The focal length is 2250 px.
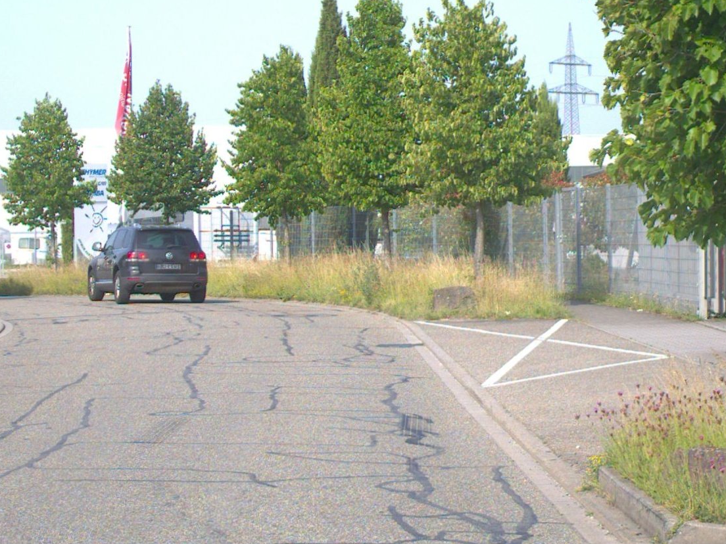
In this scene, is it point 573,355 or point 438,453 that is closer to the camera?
point 438,453

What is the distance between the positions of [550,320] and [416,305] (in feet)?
16.6

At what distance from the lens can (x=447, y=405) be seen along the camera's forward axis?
20.9 metres

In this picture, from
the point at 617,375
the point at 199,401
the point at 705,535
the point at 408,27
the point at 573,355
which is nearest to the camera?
the point at 705,535

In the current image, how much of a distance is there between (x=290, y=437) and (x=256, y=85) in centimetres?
3673

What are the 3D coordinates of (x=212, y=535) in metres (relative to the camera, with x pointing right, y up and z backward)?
(-0.80, -1.39, -11.96)

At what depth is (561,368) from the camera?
965 inches

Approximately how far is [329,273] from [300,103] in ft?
18.3

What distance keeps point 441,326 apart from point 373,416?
1527 centimetres

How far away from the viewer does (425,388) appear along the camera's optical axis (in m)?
22.9

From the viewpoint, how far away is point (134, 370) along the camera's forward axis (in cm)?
2554

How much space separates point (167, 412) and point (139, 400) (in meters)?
1.50

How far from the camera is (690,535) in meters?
10.9

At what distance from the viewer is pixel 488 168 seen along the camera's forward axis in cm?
3752

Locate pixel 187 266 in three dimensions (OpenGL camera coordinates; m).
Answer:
(-3.67, 0.12, -47.02)

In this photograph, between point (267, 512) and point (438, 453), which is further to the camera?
point (438, 453)

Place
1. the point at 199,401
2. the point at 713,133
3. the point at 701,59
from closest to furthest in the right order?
the point at 713,133 → the point at 701,59 → the point at 199,401

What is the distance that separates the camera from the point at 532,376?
77.0ft

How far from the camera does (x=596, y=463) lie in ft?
49.9

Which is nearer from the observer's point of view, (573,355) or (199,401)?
(199,401)

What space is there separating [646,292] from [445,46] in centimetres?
536

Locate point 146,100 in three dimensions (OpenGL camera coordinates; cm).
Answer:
(-661, 520, -6881)

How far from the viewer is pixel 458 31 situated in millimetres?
37604
